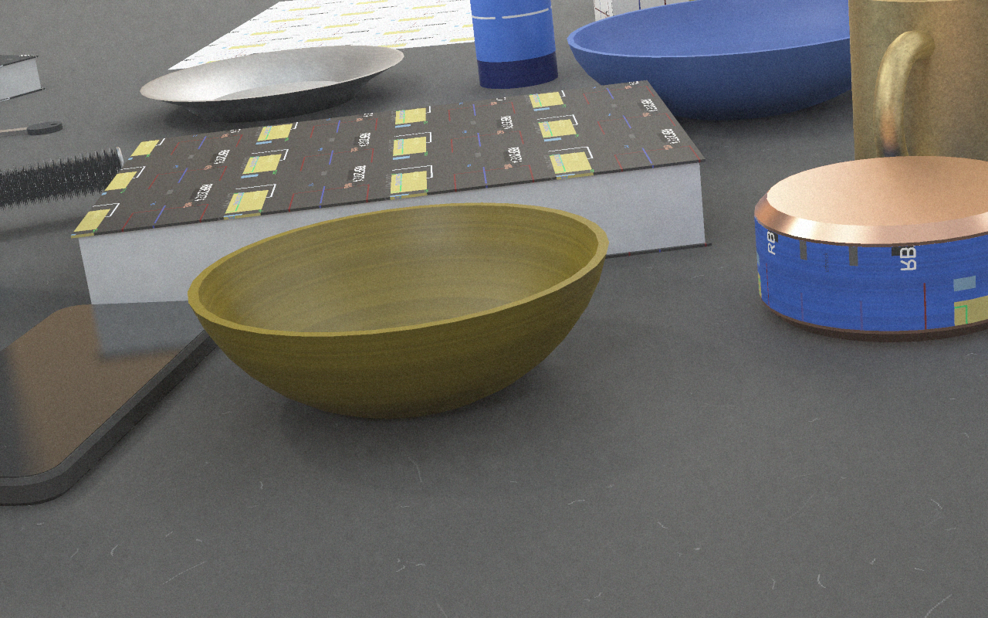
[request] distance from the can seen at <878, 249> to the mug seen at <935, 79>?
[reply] 12.7 cm
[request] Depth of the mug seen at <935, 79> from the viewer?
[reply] 55.0 cm
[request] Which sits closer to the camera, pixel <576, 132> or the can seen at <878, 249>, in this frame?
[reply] the can seen at <878, 249>
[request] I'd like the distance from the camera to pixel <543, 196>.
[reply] 56.1 cm
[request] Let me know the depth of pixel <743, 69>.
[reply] 69.7 cm
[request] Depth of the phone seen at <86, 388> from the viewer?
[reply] 47.6 cm
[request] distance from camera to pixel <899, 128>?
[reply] 52.7 cm
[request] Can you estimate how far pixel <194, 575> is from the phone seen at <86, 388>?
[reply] 12.2 cm
